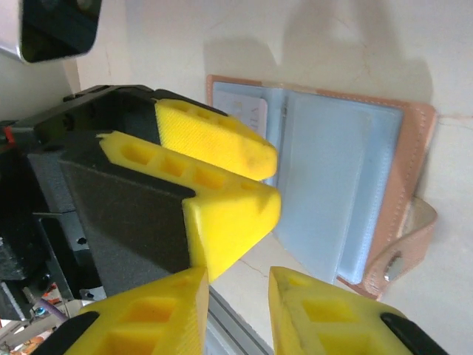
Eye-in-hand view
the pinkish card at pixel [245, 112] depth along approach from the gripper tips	12.7 centimeters
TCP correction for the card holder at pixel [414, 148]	right by 7.3 centimeters and up by 2.9 centimeters
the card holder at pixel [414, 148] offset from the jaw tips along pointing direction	4.5 centimeters
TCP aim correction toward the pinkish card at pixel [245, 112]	right by 0.5 centimeters and up by 2.3 centimeters
